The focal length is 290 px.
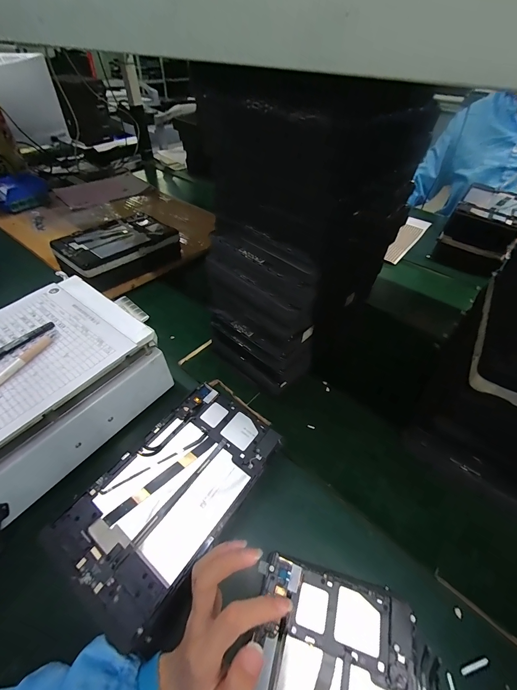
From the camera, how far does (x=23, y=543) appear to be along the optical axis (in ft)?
1.046

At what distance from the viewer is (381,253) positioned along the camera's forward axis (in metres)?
0.458

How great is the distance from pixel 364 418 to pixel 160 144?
5.612 ft

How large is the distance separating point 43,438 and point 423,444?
0.490 meters

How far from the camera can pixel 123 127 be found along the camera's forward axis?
161.9 cm

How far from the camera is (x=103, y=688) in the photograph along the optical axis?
0.763 feet

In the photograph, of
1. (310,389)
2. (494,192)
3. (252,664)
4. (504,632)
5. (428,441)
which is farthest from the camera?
(494,192)

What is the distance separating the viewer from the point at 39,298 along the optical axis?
43.2 cm

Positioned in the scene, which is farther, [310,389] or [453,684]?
[310,389]

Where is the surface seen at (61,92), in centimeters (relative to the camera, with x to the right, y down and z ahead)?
(-84.7, -108.7, 126.1)

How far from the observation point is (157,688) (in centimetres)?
24.4

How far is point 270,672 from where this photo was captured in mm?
269

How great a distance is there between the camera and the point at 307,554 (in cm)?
35.2

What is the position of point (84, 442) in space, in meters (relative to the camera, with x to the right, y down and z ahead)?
(-0.235, 0.131, 0.394)

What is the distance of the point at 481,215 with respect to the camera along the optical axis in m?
0.761

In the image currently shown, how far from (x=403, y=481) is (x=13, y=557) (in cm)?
46.6

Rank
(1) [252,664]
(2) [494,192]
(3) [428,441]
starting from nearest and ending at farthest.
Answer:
(1) [252,664] → (3) [428,441] → (2) [494,192]

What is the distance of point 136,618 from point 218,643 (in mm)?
114

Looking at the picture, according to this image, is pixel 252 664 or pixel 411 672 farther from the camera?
pixel 411 672

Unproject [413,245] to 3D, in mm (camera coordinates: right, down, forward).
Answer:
(475, -306, 899)

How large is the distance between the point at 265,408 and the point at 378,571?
9.56 inches

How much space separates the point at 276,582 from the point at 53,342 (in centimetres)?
38.6

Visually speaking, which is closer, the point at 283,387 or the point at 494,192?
the point at 283,387
